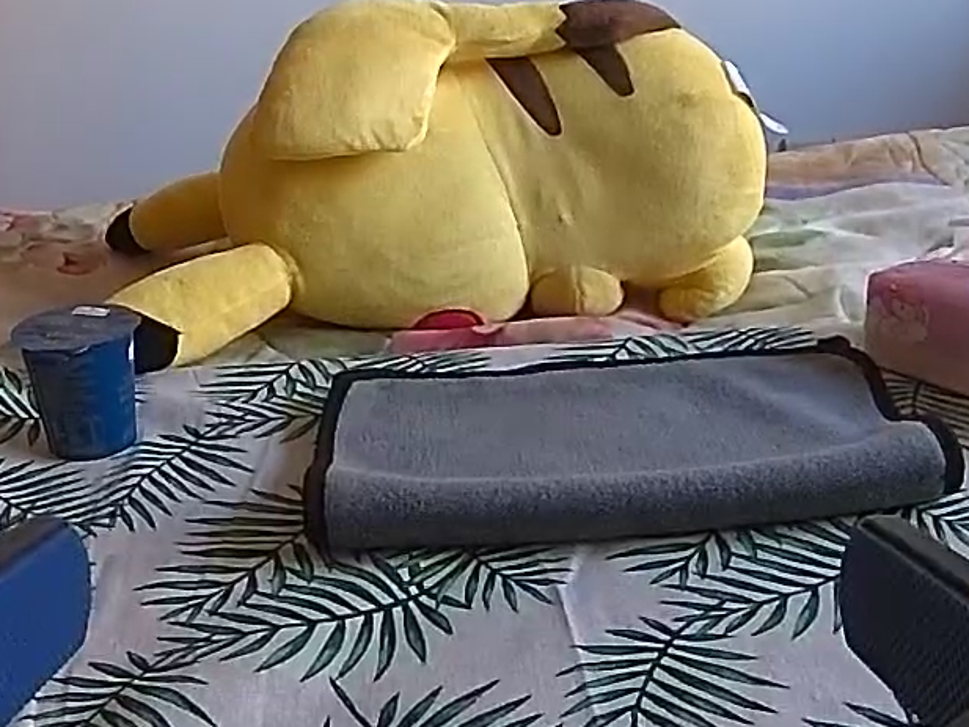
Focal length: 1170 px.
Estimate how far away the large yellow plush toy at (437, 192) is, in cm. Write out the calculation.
True span ≈ 21.0 cm
Opposite edges: (422, 0), (447, 308)
Span in the image = √((447 − 422)² + (308 − 0)²) = 309 px
Depth = focal length × true span / span in the image = 1170 × 21.0 / 309 = 79.5 cm
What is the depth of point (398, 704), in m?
0.381
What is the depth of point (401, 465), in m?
0.528
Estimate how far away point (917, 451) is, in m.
0.480
